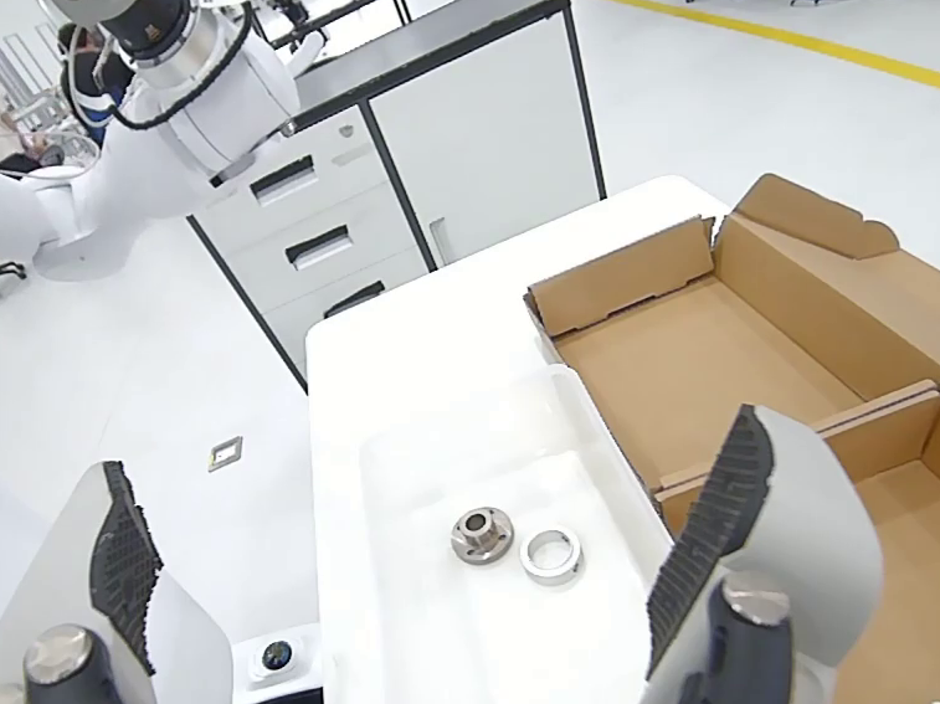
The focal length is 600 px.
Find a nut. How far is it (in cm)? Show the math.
Pixel: (483, 534)
Endpoints: (452, 546), (512, 526)
Apparent size = sqrt((512 - 452)^2 + (546 - 526)^2) = 63 px
Real size: about 5.5 cm
Depth = focal length * real size / apparent size = 600 * 5.5 / 63 = 52.4 cm
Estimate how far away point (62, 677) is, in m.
0.071
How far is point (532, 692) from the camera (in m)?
0.423
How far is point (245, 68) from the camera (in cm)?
46.0
